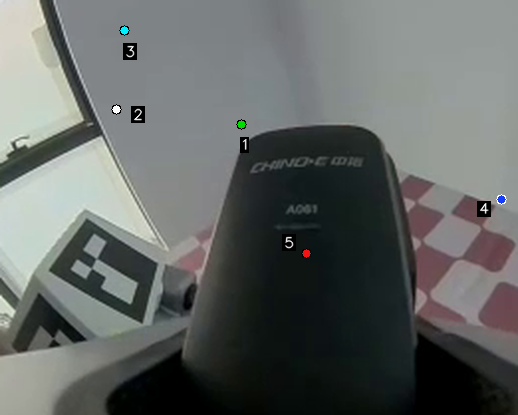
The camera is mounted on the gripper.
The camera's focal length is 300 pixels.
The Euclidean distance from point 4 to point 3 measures 171 cm.
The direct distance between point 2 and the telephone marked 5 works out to 141 cm.
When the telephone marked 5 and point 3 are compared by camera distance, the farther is point 3.
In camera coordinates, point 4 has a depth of 94 cm.
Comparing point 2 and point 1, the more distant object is point 1.
